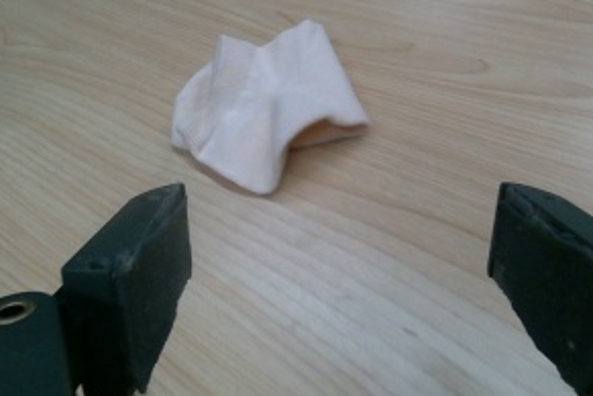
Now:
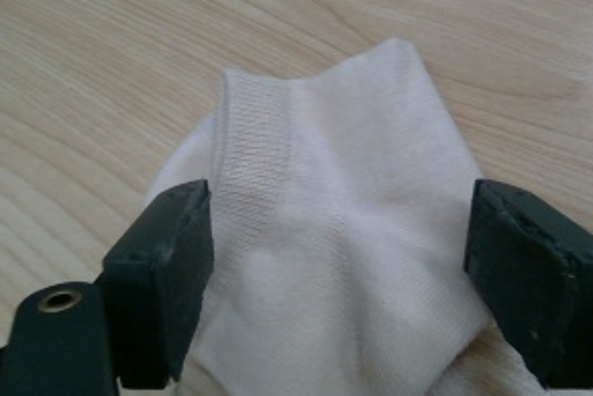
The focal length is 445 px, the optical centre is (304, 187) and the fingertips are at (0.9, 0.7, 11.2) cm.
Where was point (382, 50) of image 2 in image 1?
[302, 26]
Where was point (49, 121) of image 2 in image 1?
[122, 77]
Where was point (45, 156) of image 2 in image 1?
[120, 94]
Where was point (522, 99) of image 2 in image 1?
[382, 52]
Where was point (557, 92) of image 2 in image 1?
[400, 48]
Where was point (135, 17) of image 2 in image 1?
[172, 27]
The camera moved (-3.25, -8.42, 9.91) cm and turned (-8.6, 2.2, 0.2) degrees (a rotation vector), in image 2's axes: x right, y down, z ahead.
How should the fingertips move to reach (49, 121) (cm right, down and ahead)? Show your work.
Match in image 1: (122, 77)
Lens distortion: small
Without the rotation = (122, 77) rotated by (8.6, -2.2, -0.2) degrees = (91, 1)
Disparity in y = 1 - 121 = -120 px
Pixels from centre = 1 - 187 = -186 px
Depth = (focal length * move down - pixels from centre * move ahead) / disparity = (445 * (-8.42) - (-186) * 9.91) / (-120) = (-3746.9 - (-1843.26)) / (-120) = -1903.64 / (-120) = 15.9 cm
Right of the camera = (x - centre x) * depth / focal length = (49 - 304) * 15.9 / 445 = -9.1 cm
Down from the camera = (y - centre y) * depth / focal length = (121 - 187) * 15.9 / 445 = -2.4 cm
Offset = (right, down, depth) - fingertips = (-9.1, -2.4, 15.9) - (0.9, 0.7, 11.2) = (-10.0, -3.1, 4.7) cm
Would the fingertips close on that exact spot? no
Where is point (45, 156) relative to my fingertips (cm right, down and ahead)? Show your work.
Match in image 1: (120, 94)
Lens distortion: small
Without the rotation = (120, 94) rotated by (8.6, -2.2, -0.2) degrees = (90, 20)
Disparity in y = 20 - 156 = -136 px
Pixels from centre = 20 - 187 = -167 px
Depth = (focal length * move down - pixels from centre * move ahead) / disparity = (445 * (-8.42) - (-167) * 9.91) / (-136) = (-3746.9 - (-1654.97)) / (-136) = -2091.93 / (-136) = 15.4 cm
Right of the camera = (x - centre x) * depth / focal length = (45 - 304) * 15.4 / 445 = -9.0 cm
Down from the camera = (y - centre y) * depth / focal length = (156 - 187) * 15.4 / 445 = -1.1 cm
Offset = (right, down, depth) - fingertips = (-9.0, -1.1, 15.4) - (0.9, 0.7, 11.2) = (-9.9, -1.8, 4.2) cm
Would the fingertips close on that exact spot? no
